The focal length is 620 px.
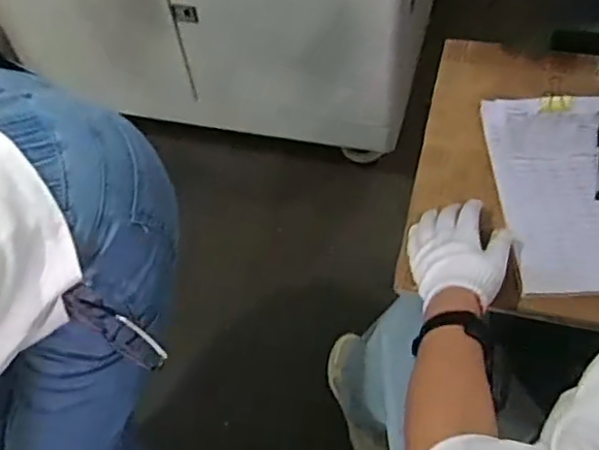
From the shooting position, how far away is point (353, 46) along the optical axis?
4.277 feet

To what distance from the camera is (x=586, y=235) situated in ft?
2.307

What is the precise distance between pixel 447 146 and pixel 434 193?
84 millimetres

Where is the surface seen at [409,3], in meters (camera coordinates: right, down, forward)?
(0.216, -0.435, 1.202)

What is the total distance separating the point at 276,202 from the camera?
5.039ft

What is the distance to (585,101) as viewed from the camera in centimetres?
81.6

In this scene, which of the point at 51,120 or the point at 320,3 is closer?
the point at 51,120

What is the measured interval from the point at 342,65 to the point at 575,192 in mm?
715

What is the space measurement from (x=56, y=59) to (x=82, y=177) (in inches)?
36.78

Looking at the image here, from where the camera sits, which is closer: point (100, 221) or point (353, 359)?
point (100, 221)

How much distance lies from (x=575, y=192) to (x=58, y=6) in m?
1.052

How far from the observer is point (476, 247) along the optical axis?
65.5cm

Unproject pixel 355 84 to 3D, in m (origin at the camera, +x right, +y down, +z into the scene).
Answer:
(0.126, -0.316, 1.373)

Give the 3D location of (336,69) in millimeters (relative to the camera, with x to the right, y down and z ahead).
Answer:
(81, -343, 1354)

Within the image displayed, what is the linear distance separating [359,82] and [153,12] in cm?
46.3

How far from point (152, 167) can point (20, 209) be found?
160mm

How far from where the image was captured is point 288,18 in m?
1.263

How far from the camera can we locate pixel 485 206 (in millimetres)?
743

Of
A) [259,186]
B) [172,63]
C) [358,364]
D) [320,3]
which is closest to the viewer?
[358,364]

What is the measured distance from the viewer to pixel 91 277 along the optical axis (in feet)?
1.851

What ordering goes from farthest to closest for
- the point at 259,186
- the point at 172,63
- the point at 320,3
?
the point at 259,186, the point at 172,63, the point at 320,3

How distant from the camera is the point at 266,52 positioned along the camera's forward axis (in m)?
1.338

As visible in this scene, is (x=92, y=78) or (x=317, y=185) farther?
(x=317, y=185)
